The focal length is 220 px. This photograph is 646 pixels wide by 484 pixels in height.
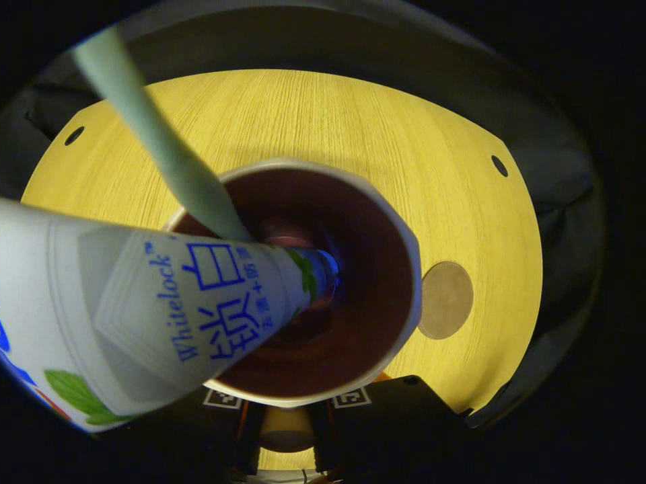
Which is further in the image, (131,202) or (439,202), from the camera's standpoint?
(439,202)

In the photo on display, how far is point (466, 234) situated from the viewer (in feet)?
1.082

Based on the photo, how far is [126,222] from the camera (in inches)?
8.74

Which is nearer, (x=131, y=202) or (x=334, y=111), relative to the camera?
(x=131, y=202)

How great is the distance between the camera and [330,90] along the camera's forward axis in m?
0.311

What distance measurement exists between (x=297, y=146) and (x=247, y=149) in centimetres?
7.5

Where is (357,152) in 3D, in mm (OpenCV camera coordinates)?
(59, -160, 312)

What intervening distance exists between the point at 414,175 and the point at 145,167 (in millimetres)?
448

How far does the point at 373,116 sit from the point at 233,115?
0.797 ft

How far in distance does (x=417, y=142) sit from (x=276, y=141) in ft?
0.848

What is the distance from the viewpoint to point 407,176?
0.323 metres

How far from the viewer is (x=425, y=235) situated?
0.310 m

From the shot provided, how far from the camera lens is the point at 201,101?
0.256 meters

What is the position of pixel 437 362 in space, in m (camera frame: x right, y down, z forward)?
(0.216, 0.235, 0.284)

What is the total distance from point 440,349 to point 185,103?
665 mm

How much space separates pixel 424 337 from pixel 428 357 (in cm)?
5.1

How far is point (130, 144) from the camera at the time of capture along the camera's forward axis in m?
0.236

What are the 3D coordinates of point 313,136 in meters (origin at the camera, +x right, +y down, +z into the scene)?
(-0.009, -0.188, 0.302)

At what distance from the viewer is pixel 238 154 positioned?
0.275m

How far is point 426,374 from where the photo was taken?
0.278 meters
